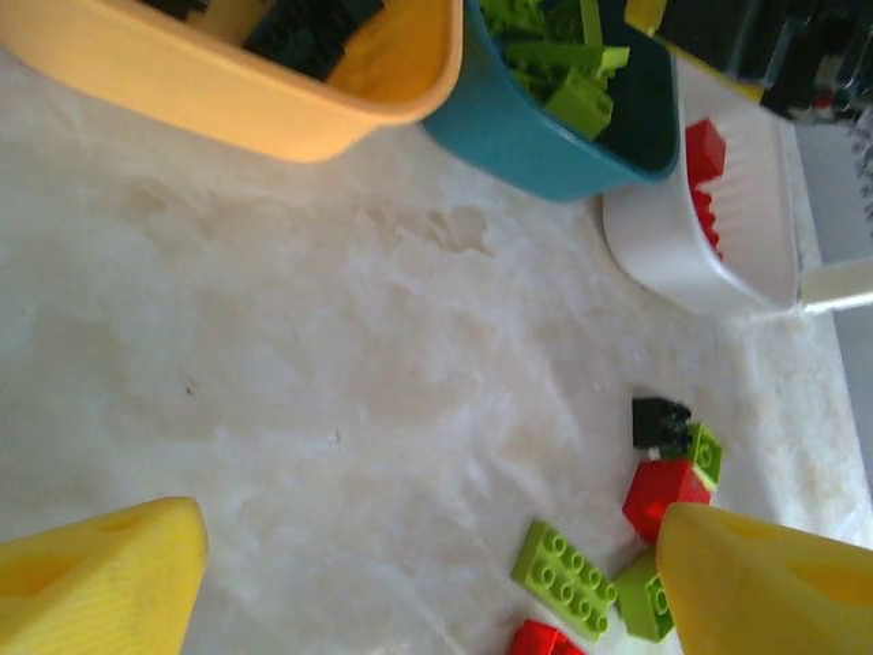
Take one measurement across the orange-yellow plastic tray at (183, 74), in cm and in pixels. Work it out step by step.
Physical size ~ 13.1 cm
Opposite edges: (56, 80), (456, 80)
Apparent size = 456 - 56 = 400 px
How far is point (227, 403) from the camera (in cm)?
19.1
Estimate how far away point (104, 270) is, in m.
0.174
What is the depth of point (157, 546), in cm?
7.8
